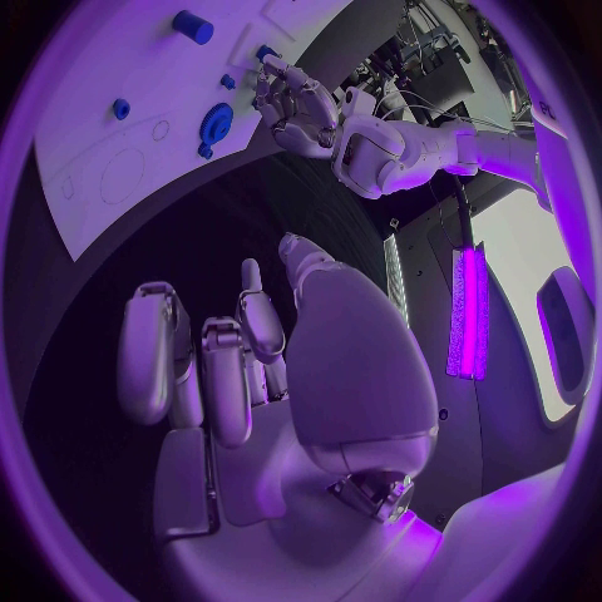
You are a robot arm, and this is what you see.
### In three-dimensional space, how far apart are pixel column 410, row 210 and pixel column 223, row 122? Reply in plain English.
Around 9.4 ft.

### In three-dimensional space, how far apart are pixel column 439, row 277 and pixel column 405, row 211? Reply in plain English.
Around 4.0 ft.

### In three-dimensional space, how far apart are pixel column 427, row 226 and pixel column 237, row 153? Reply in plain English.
Around 8.4 ft.

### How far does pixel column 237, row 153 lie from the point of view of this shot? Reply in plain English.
I'd say 1.2 ft.

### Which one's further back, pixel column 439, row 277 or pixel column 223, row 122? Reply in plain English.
Pixel column 439, row 277 lies farther out.

